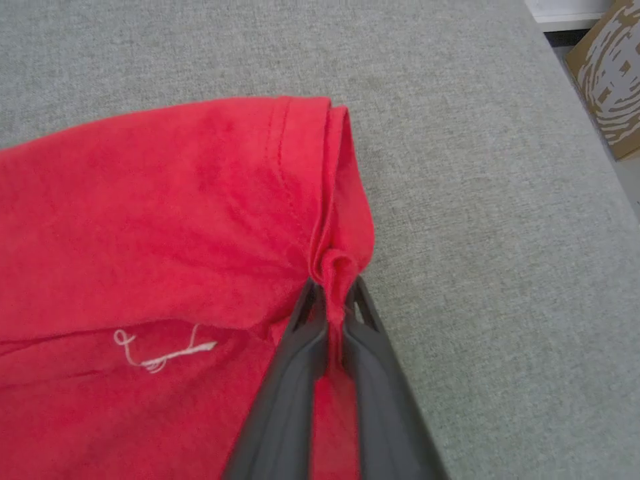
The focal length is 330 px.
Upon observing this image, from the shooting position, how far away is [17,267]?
0.402ft

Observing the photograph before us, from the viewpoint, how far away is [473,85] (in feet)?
0.548

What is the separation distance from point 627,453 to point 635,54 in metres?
0.648

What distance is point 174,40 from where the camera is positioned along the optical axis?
0.157 m

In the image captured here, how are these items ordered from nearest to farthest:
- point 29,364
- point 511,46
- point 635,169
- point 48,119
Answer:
point 29,364, point 48,119, point 511,46, point 635,169

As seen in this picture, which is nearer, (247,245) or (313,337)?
(313,337)

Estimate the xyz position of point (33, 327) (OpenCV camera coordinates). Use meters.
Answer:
(-0.102, 0.031, 0.118)

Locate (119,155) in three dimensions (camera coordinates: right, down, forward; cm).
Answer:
(-7.8, -3.3, 12.9)

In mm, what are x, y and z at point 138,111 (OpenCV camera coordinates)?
(-74, -52, 135)

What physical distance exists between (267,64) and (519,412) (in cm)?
19.0

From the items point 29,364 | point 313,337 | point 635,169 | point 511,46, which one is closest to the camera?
point 313,337

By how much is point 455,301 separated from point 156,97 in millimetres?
158

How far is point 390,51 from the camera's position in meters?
0.167

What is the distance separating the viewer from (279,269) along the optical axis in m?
0.127

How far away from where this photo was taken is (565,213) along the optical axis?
15.2 cm

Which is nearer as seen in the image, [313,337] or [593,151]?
[313,337]

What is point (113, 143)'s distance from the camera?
12.9 centimetres

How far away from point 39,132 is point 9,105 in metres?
0.022

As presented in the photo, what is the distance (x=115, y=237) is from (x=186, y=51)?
0.309 ft

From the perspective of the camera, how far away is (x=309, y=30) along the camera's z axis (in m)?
0.166

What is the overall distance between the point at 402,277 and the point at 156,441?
11.2 centimetres

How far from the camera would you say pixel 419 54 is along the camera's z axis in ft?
0.555

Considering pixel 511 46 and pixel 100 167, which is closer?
pixel 100 167
